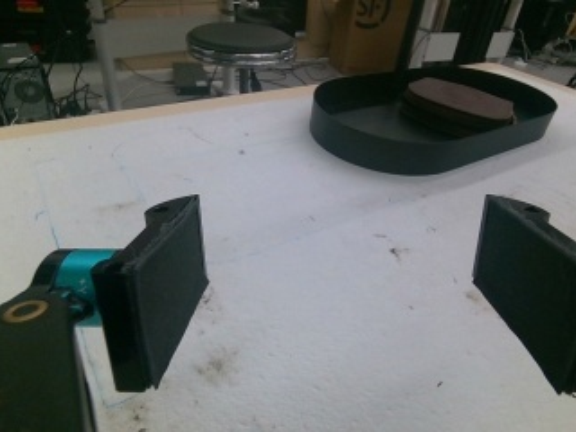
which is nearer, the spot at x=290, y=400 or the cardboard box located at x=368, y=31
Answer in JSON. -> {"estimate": "spot at x=290, y=400"}
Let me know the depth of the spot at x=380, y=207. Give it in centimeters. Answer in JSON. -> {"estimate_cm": 27.9}
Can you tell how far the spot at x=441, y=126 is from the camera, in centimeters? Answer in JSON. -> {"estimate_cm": 38.0}
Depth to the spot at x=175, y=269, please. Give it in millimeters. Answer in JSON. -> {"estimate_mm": 88}
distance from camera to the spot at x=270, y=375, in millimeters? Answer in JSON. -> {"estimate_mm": 171}
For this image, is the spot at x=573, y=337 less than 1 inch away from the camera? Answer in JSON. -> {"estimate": false}
